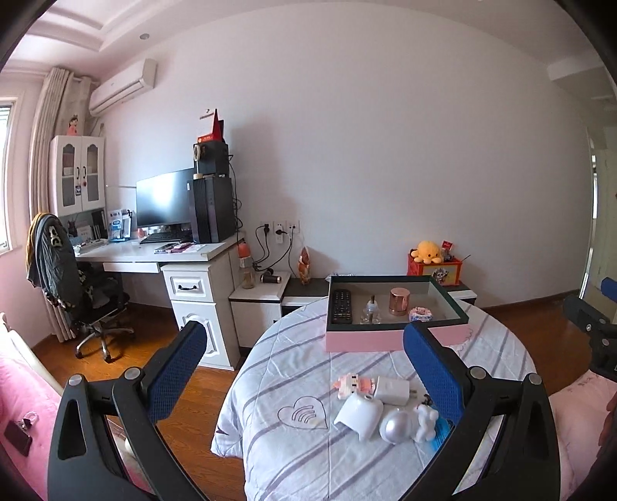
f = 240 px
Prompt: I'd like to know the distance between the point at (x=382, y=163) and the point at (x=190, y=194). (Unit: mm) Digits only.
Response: 1169

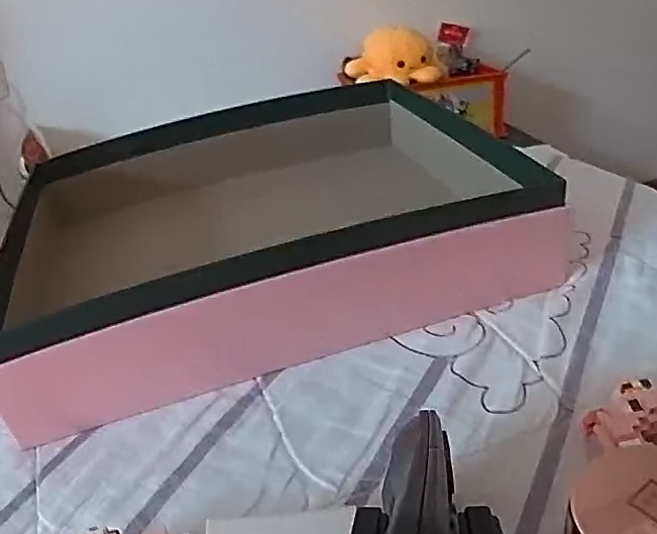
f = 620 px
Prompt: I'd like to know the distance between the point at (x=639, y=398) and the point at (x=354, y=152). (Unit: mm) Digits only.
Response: 330

